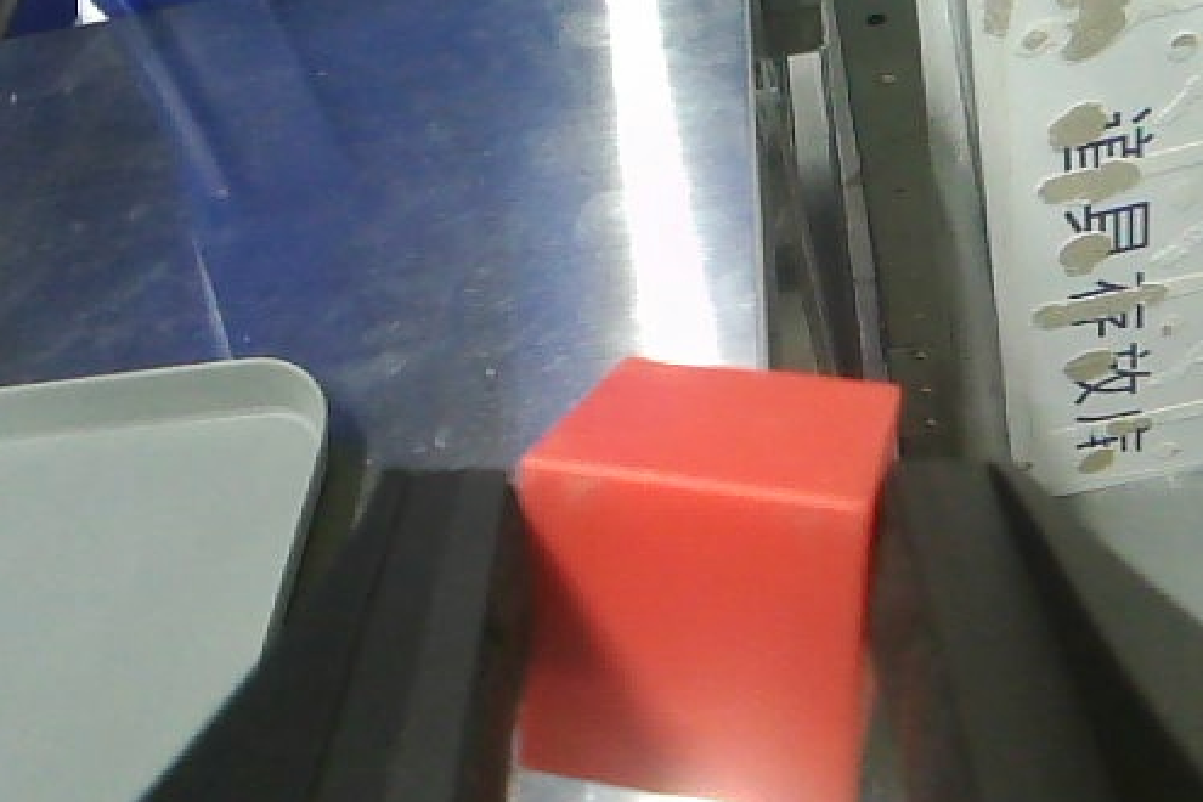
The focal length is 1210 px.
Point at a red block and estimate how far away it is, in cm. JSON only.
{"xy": [698, 601], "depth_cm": 10.9}
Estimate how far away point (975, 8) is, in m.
0.789
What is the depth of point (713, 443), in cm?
11.3
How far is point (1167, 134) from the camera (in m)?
0.869
